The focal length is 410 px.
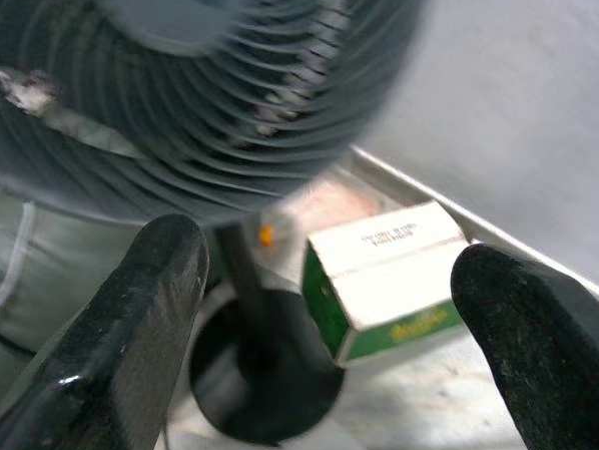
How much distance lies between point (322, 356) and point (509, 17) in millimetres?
657

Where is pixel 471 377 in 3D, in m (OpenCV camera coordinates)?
(0.330, 0.293, 0.767)

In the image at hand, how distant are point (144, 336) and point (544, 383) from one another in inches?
2.60

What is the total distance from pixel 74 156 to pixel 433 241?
0.659 meters

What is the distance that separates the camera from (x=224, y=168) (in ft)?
0.694

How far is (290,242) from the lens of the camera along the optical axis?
95.9 centimetres

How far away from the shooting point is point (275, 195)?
22.8cm

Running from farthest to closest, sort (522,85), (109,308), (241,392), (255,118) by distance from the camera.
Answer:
(241,392), (522,85), (255,118), (109,308)

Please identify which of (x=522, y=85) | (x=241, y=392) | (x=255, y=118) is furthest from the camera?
(x=241, y=392)

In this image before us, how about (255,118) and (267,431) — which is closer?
(255,118)

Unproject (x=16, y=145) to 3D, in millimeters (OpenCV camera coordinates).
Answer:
(-119, -33, 172)

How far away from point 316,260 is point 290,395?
10.27 inches

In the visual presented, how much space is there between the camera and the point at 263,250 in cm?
94.2

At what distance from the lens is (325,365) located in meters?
0.779

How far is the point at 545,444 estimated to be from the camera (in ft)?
0.218

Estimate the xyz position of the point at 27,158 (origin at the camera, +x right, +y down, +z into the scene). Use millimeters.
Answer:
(-117, -28, 175)

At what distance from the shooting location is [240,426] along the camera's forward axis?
2.383 ft

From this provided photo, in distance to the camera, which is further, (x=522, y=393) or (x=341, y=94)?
(x=341, y=94)

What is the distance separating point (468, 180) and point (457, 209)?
0.082m

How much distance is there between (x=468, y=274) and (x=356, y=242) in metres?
0.641

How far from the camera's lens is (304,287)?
0.824 metres

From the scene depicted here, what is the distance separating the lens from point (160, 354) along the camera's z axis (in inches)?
2.84
